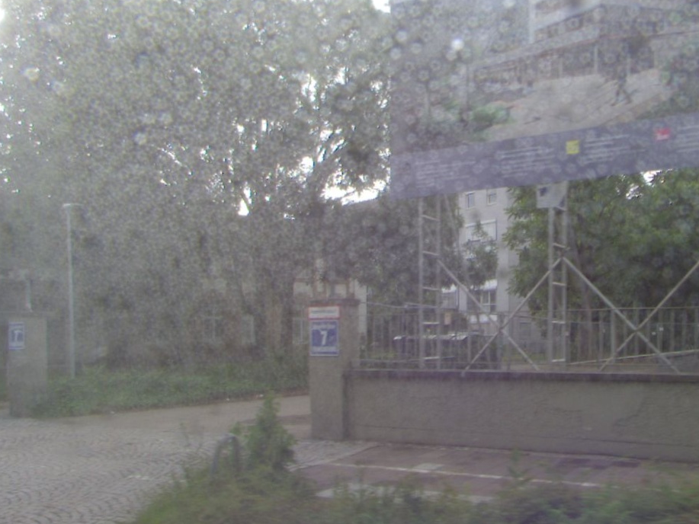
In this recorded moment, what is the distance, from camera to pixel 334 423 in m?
10.7

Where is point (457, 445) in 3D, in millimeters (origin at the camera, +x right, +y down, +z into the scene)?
(1430, 2326, 9652)

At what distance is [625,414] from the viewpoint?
8.36 m

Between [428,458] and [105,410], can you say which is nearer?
[428,458]

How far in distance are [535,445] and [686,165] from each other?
3767 mm

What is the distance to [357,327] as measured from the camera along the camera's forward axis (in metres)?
11.0

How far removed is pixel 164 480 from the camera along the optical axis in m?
8.47

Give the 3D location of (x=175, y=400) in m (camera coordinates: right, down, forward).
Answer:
(-3.70, 2.90, 16.51)

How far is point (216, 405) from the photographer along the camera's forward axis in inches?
656

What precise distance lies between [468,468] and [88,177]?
2101cm

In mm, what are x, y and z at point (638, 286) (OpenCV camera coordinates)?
(16207, 1246, 40537)

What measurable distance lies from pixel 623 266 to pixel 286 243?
21.9m

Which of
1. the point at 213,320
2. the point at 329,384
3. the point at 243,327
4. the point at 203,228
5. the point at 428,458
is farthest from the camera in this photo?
the point at 213,320

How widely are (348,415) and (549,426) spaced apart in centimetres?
307

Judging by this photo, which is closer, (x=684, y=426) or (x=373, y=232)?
(x=684, y=426)

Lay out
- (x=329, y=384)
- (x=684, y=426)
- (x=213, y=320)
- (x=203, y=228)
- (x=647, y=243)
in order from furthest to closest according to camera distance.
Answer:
(x=213, y=320) > (x=647, y=243) > (x=203, y=228) > (x=329, y=384) > (x=684, y=426)

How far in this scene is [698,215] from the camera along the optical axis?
43.1 m

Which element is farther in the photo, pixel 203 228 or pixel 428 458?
pixel 203 228

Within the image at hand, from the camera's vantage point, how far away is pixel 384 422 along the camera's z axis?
1034cm

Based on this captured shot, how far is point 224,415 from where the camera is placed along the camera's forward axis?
1459 centimetres

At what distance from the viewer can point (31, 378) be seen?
15.2 meters

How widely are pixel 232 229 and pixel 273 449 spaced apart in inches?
559

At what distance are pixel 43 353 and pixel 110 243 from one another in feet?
32.1
